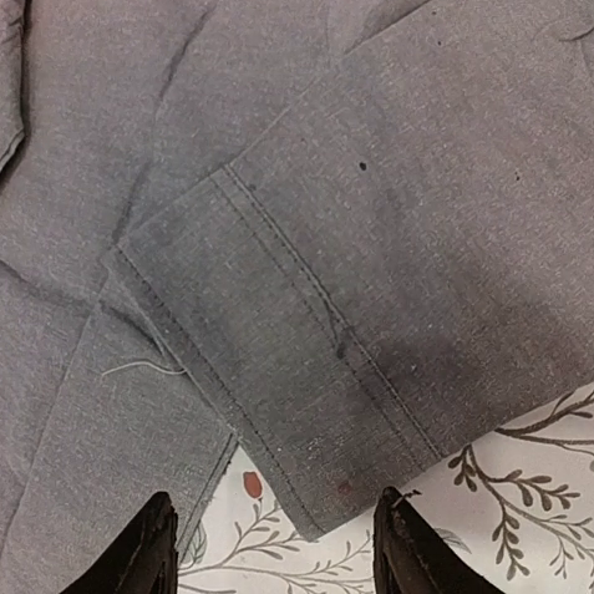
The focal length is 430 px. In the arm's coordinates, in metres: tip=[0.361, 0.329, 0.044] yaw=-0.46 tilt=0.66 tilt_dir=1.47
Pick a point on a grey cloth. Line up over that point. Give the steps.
Grey cloth: pixel (372, 213)
Spot straight below the gripper: (302, 475)
Gap right in the picture ≈ 0.026 m
Gap up in the picture ≈ 0.082 m
Picture right, in the arm's axes = (cos(yaw), sin(yaw)) = (cos(-0.46), sin(-0.46)) = (0.896, -0.444)
Picture up, in the arm's axes = (-sin(yaw), cos(yaw)) = (0.444, 0.896)
Move = gap right · picture right + gap up · picture up = 0.026 · (0.896, -0.444) + 0.082 · (0.444, 0.896) = (0.060, 0.062) m
Goal = tip + move = (0.361, 0.329) + (0.060, 0.062) = (0.421, 0.391) m
Length of the move = √(0.060² + 0.062²) = 0.086 m
Lined up to begin with (within 0.02 m)? 0.086 ≥ 0.02, so no
